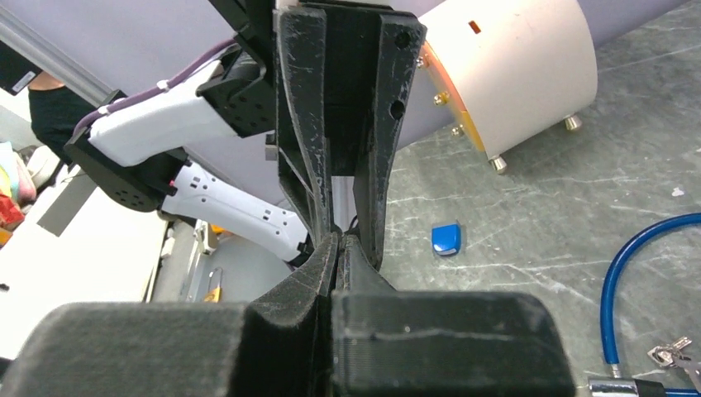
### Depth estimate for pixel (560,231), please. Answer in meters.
0.488 metres

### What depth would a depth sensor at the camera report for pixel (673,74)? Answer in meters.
0.528 metres

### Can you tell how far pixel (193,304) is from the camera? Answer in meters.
0.033 metres

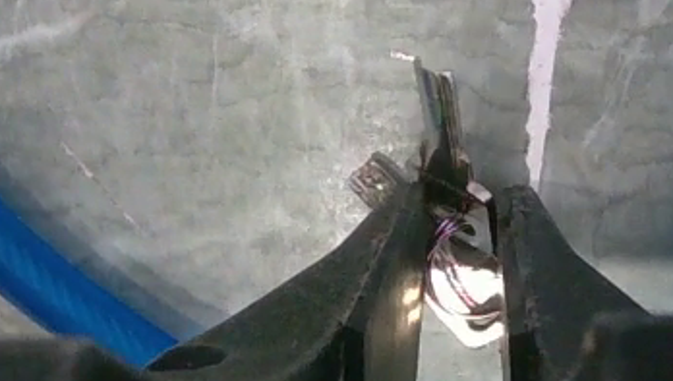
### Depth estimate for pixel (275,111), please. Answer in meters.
0.156 metres

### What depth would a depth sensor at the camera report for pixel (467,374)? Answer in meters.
0.172 metres

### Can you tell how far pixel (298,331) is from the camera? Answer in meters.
0.085 metres

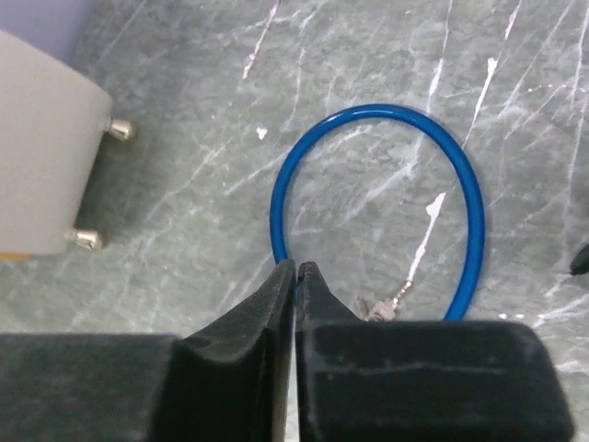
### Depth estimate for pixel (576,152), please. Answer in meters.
0.269 metres

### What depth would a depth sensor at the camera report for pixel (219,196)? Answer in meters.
0.397 metres

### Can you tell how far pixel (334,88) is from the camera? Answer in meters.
0.360 metres

